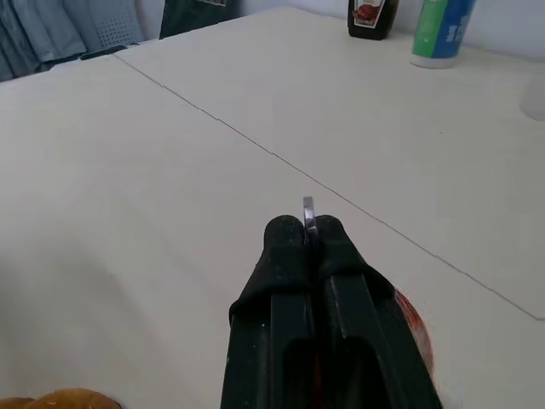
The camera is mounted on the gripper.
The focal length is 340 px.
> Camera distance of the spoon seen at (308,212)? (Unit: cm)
Its depth is about 9.5 cm.
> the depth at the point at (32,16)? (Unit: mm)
1058 mm, roughly.
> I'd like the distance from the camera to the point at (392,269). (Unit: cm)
About 21.6 cm.
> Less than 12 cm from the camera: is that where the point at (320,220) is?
Yep
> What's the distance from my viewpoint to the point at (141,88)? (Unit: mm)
About 457 mm from the camera.
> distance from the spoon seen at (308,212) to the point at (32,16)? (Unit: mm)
About 1363 mm, straight-line.
